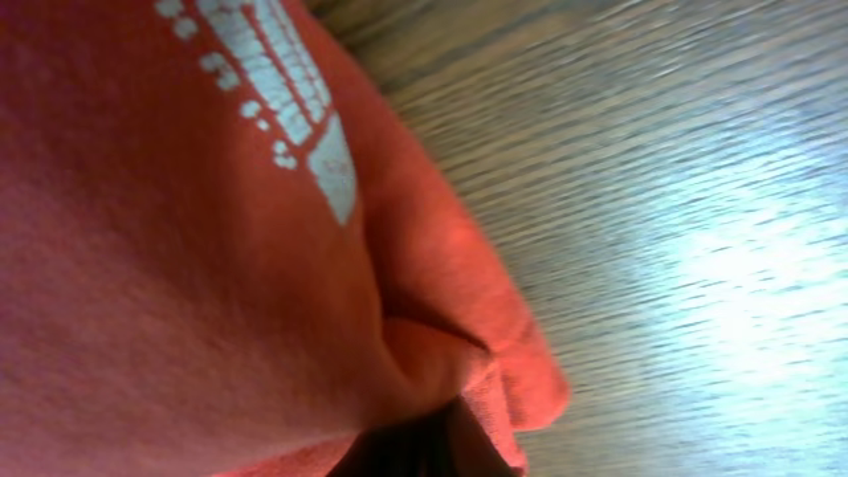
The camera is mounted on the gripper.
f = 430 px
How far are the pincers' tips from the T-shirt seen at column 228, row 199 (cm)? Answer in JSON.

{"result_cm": 5.8}

